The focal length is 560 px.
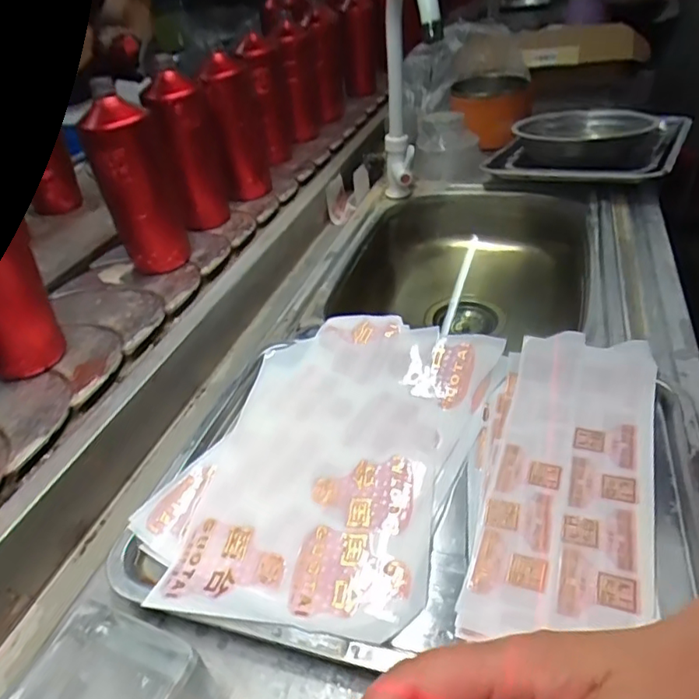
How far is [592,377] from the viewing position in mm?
475

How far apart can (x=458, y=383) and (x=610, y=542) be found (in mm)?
185

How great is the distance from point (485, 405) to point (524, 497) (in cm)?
10.0

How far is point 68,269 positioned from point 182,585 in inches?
20.58

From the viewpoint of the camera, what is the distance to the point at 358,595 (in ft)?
1.160

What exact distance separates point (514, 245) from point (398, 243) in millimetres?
208

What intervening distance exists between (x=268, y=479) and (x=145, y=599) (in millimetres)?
125

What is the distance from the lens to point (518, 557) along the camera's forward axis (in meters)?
0.363

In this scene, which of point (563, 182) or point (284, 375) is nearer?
point (284, 375)

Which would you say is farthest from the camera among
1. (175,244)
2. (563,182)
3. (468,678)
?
(563,182)

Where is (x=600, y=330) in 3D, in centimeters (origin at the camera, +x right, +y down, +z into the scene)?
(25.4, -1.9, 56.4)

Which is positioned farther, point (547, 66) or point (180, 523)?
point (547, 66)

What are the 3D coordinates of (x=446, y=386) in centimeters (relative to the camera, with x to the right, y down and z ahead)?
(8.8, 3.3, 50.5)

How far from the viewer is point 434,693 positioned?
0.198 metres

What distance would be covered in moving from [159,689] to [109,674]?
30mm

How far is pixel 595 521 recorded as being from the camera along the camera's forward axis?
1.235 ft

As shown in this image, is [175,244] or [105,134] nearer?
[105,134]

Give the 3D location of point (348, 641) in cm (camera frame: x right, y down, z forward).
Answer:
(-0.1, 16.8, 32.1)

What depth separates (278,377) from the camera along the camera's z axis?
1.765ft

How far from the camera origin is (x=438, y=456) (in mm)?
439

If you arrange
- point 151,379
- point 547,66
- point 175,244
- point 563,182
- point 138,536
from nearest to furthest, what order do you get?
point 138,536 → point 151,379 → point 175,244 → point 563,182 → point 547,66

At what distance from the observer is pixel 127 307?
63.9cm

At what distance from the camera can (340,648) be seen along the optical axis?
1.044 ft
